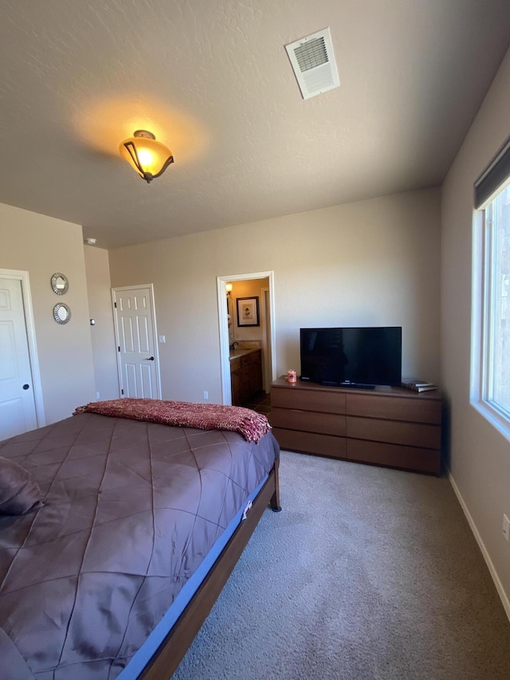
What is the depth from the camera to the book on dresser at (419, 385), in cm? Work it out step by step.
Edges: (401, 384), (437, 389)
True size across the line of sight ≈ 35.1 cm
Size in pixels = √((437 − 401)² + (389 − 384)²) = 36 px
Focal length ≈ 280 px
Depth = focal length × true size / size in pixels = 280 × 35.1 / 36 = 273.0 cm
